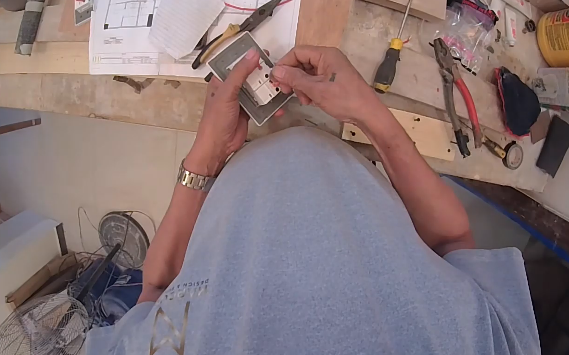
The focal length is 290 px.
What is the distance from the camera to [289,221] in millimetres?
266

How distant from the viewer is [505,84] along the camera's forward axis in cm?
44.5

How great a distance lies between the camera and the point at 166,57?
454mm

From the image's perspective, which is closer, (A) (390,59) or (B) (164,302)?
(B) (164,302)

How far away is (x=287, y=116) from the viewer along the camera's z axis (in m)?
0.547

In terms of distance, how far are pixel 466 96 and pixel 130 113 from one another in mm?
705

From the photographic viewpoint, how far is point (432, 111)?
1.731ft

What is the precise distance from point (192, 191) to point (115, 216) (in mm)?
1593

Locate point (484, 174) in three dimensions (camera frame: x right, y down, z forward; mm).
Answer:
(482, -1, 566)

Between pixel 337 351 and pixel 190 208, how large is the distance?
281mm

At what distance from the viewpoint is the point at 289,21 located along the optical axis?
0.427 meters

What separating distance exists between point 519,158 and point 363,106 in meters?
0.559

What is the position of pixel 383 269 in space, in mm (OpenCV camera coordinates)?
(83, 78, 222)

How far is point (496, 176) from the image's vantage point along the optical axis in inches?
22.42

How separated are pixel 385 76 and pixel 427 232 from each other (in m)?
0.262

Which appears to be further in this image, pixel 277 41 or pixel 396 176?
pixel 277 41

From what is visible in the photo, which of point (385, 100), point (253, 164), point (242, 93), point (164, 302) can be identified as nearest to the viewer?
point (164, 302)

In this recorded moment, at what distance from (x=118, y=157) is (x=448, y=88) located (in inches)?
71.46

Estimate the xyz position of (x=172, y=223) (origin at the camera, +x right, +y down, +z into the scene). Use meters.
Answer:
(-0.159, 0.067, 0.378)

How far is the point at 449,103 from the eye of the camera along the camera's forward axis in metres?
0.461

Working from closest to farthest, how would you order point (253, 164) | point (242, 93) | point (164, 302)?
1. point (164, 302)
2. point (253, 164)
3. point (242, 93)

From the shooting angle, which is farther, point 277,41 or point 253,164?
point 277,41

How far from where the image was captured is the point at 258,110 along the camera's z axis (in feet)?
1.323
